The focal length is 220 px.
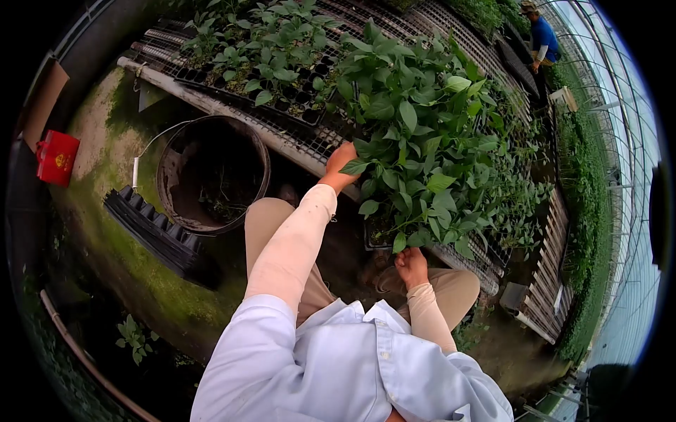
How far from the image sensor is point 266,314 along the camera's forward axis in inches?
8.75

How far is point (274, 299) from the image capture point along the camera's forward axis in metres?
0.253

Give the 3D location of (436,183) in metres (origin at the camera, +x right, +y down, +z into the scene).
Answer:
(0.181, -0.060, 0.368)

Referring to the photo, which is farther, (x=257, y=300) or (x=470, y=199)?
(x=470, y=199)

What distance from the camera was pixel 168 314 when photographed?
69.8 centimetres

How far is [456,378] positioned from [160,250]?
0.482 m

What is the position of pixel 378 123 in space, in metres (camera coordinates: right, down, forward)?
(0.108, -0.249, 0.538)

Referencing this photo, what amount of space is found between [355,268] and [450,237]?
1.755 feet

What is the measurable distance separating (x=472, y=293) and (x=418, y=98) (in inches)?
20.25

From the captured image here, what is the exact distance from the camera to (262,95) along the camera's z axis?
15.22 inches

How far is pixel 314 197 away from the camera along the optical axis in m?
0.375

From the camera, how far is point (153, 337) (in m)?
0.675

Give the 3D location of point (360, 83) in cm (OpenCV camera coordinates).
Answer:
(5.1, -29.7, 41.8)

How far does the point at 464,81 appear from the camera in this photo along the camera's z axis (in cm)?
33.2

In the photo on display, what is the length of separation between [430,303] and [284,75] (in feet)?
2.015

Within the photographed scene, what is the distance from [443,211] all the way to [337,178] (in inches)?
8.46

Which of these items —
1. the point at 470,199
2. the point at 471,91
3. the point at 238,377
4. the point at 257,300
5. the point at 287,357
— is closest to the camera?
the point at 238,377

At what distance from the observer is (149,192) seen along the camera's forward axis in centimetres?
69.3

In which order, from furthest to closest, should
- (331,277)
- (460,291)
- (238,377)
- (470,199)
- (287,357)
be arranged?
(331,277) → (460,291) → (470,199) → (287,357) → (238,377)

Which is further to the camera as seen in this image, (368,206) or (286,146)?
(286,146)

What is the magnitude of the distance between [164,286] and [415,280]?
3.293ft

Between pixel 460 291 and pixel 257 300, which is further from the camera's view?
pixel 460 291

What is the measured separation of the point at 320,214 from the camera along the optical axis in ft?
1.204
